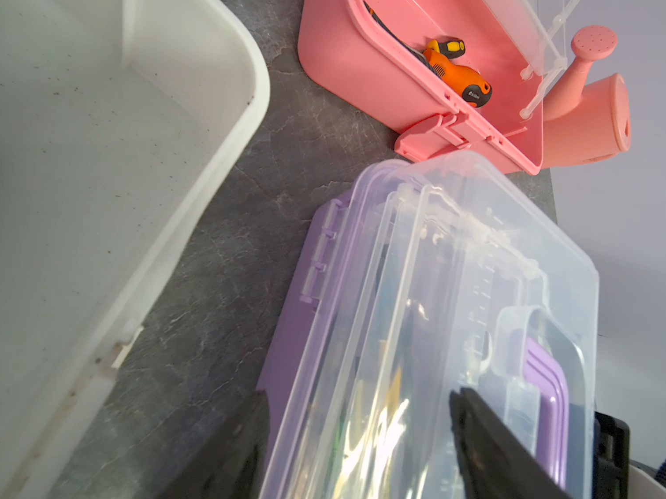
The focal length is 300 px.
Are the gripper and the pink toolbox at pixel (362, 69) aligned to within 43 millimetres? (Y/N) N
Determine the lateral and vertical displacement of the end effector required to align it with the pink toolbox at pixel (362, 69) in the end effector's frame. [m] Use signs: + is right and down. (0.01, -0.09)
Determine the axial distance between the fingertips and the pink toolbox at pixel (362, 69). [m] 0.16
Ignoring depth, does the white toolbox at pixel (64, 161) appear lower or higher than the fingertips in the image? higher
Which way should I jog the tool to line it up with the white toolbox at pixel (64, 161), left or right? left
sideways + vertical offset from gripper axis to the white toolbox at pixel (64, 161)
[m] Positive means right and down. (-0.13, -0.06)
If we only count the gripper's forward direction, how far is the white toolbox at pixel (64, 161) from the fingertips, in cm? 7
